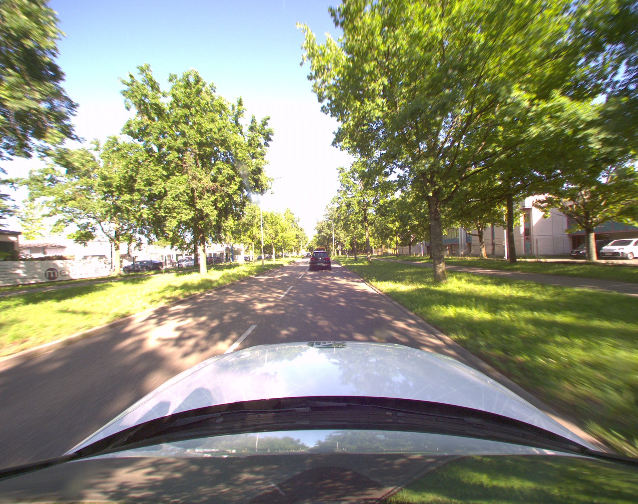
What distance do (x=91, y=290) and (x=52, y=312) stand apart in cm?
520

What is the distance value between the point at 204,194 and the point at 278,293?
292 inches

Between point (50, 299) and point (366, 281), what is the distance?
12.7 m

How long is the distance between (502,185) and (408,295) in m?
14.2

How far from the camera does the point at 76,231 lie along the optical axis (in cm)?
2022

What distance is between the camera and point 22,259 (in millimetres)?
19508

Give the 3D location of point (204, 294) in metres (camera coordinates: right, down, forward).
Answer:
(-4.85, 1.76, 9.77)

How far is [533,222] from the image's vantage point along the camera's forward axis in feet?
101

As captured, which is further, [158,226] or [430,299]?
[158,226]

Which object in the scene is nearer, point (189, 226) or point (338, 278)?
point (338, 278)

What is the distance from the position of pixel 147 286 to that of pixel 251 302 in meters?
7.28

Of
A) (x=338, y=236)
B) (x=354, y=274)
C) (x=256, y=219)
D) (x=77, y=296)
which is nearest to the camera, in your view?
(x=77, y=296)

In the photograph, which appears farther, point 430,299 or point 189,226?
point 189,226

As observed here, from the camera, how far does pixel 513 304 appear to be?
5546 mm

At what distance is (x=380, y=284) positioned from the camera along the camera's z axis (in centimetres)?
985

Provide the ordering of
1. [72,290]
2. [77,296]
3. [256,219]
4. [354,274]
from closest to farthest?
1. [77,296]
2. [72,290]
3. [354,274]
4. [256,219]

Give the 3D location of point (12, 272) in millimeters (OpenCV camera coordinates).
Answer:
(-20702, 1417, 15888)

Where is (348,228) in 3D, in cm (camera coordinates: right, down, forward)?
(342, -289, 3233)

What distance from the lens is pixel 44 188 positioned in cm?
1792

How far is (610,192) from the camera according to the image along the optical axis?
487 inches

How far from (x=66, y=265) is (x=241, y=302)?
21355mm

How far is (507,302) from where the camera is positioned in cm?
588

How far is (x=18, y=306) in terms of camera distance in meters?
7.84
